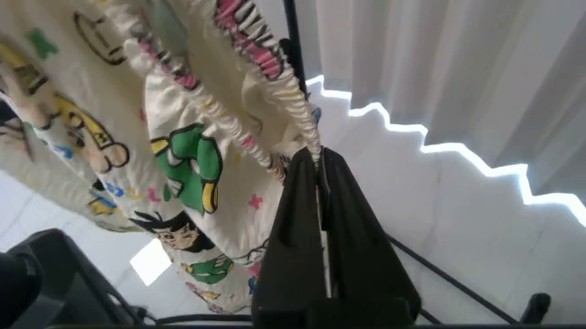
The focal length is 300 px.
**Camera-to-point at 427,136 range? (Unit: centimetres)**
125.1 centimeters.

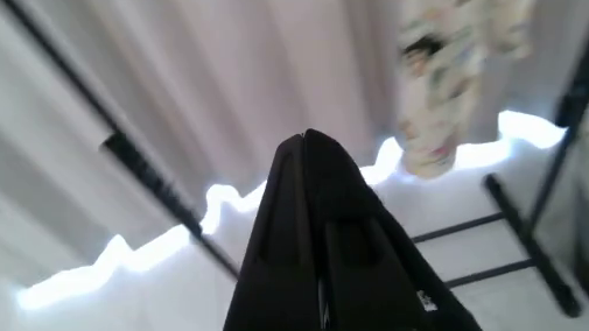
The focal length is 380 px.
**Camera-to-point at 462,204 range? (Unit: centimetres)**
112.9 centimeters.

